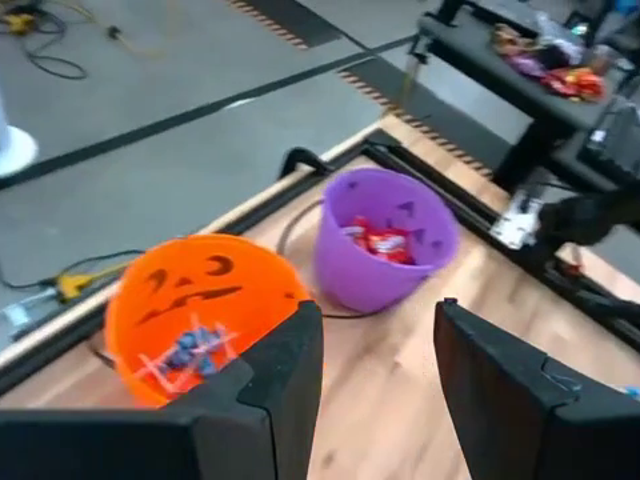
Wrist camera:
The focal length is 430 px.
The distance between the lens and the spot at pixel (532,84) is 93 centimeters.
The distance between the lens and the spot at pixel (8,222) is 148 centimeters.
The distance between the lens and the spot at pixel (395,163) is 82 centimeters.
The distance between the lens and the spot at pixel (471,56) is 97 centimeters.
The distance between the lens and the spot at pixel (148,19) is 255 centimeters.
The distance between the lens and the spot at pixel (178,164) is 187 centimeters.
